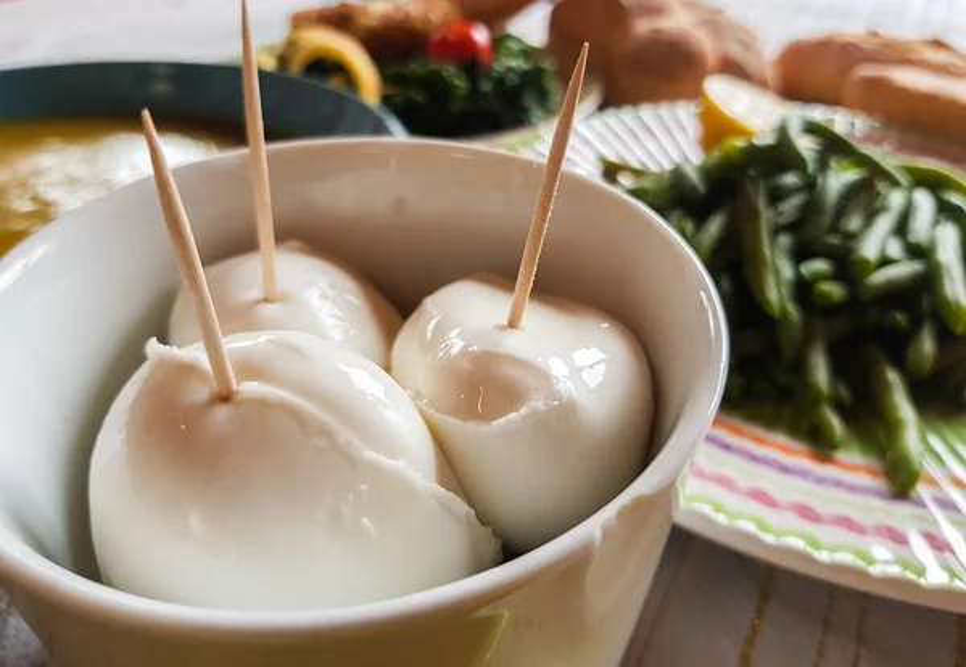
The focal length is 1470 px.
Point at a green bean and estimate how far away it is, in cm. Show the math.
Pixel: (895, 422)
Opposite edges: (879, 350), (910, 492)
Size in the image = sqrt((910 - 879)^2 + (492 - 350)^2) = 145 px
Actual size: about 3.6 cm
Distance = focal length * actual size / size in the image = 1470 * 3.6 / 145 = 36.5 cm
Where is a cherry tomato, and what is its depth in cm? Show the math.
Pixel: (461, 44)
Opposite edges: (427, 45), (491, 42)
Size in the image = sqrt((491 - 427)^2 + (45 - 42)^2) = 64 px
Actual size: about 2.6 cm
Distance = focal length * actual size / size in the image = 1470 * 2.6 / 64 = 59.7 cm
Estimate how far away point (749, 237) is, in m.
0.430
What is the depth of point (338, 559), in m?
0.250
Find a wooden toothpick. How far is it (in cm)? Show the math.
Pixel: (190, 261)
Opposite edges: (145, 110), (229, 397)
Size in the image = sqrt((229 - 145)^2 + (397 - 110)^2) = 299 px
Actual size: about 5.1 cm
Distance = focal length * actual size / size in the image = 1470 * 5.1 / 299 = 25.1 cm
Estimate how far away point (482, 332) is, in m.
0.286
